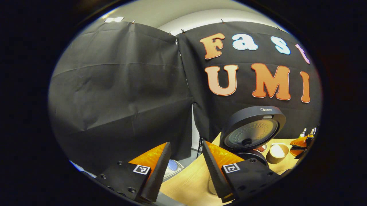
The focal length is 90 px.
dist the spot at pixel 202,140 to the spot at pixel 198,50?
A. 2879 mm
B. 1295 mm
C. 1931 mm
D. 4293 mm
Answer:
B. 1295 mm
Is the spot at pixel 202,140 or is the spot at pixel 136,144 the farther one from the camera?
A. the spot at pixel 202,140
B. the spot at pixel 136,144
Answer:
A. the spot at pixel 202,140
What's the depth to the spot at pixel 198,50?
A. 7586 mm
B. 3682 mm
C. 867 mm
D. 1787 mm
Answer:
C. 867 mm
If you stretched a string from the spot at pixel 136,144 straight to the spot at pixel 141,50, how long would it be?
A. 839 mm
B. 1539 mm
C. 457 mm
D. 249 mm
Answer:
A. 839 mm
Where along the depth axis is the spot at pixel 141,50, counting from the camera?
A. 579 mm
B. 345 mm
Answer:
A. 579 mm
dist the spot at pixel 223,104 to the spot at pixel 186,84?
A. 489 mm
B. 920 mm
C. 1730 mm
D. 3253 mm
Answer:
A. 489 mm
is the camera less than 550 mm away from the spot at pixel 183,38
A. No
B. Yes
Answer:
A. No
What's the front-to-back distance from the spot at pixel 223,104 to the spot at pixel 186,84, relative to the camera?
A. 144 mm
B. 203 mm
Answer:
B. 203 mm
